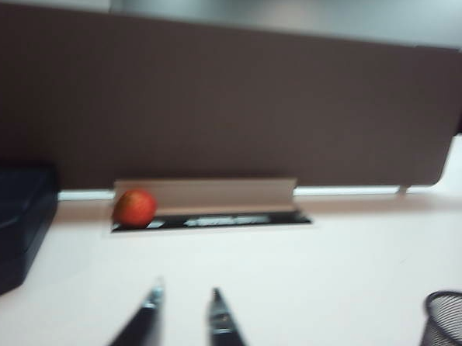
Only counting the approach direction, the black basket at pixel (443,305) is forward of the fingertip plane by one hundred sixty millimetres.
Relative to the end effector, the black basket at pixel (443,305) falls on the right.
